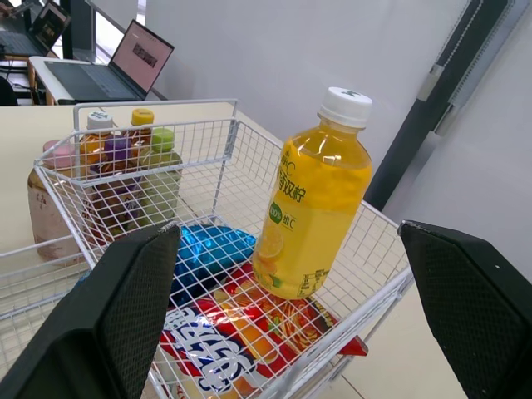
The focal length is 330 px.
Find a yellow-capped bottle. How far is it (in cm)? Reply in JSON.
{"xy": [324, 172], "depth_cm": 21.2}
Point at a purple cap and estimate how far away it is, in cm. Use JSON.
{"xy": [117, 145], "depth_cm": 37.2}
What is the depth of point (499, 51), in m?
0.638
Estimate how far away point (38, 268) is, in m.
0.383
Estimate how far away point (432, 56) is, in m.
0.710
